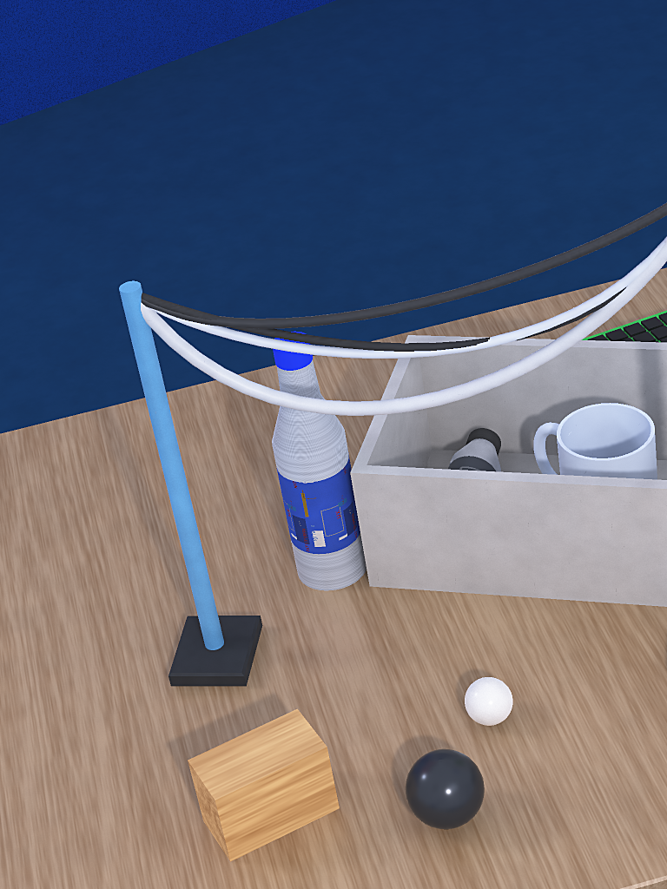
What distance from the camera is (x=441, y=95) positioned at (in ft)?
13.561

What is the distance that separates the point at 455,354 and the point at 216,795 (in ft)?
1.639

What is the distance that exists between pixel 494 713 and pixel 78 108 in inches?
122.10

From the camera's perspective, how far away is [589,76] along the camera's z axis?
4104 millimetres

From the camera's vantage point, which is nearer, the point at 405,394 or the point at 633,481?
the point at 633,481

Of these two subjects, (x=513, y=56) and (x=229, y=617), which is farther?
(x=513, y=56)

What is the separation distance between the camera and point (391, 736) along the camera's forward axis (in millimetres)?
1488

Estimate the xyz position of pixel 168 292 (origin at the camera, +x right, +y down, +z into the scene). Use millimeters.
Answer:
(-306, -284, 3632)

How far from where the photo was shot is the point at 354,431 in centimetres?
181.9

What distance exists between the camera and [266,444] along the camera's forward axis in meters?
1.821

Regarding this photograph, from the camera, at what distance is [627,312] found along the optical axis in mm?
1917

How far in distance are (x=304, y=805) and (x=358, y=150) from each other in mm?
2708

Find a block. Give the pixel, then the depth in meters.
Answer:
(264, 784), 1.387 meters

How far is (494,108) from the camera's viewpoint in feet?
13.276

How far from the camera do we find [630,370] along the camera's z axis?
166.4 centimetres

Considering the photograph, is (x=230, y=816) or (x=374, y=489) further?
(x=374, y=489)

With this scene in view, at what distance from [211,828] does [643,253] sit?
226.5cm

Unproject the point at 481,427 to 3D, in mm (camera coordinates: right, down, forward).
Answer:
(132, -15, 1744)
